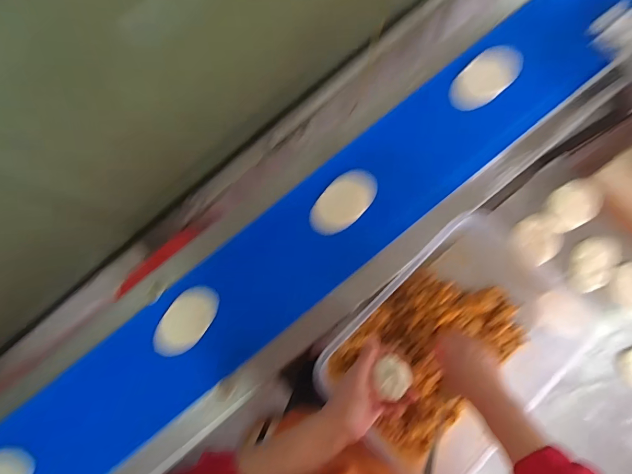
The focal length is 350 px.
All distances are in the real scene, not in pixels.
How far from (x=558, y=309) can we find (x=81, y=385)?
3.239ft

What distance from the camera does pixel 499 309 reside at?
640 millimetres

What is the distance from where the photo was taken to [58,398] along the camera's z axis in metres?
0.72

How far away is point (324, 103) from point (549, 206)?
790 mm

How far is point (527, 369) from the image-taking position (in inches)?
24.84

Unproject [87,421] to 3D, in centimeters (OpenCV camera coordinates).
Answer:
(-50.3, 40.6, 76.2)

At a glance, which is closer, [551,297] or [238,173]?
[551,297]

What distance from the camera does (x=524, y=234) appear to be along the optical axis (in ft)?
2.17

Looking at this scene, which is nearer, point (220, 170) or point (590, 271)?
point (590, 271)

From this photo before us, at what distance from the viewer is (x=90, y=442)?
2.508 feet

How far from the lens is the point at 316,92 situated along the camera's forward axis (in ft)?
3.97

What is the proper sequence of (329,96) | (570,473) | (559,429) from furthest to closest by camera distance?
(329,96), (559,429), (570,473)

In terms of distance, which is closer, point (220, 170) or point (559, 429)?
point (559, 429)

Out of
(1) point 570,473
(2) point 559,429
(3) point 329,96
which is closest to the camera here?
(1) point 570,473

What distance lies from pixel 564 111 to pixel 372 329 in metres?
0.55

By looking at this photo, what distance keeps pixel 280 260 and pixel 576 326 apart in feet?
2.05

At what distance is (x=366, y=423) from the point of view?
446 millimetres

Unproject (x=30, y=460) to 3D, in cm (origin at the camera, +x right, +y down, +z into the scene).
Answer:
(-56.5, 44.2, 68.5)

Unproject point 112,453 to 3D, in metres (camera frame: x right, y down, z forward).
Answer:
(-0.464, 0.493, 0.788)

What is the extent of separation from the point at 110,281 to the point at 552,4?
1465 millimetres

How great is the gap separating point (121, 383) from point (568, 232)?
1011 mm

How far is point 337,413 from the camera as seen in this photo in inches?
17.29

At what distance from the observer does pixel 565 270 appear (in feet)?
2.18
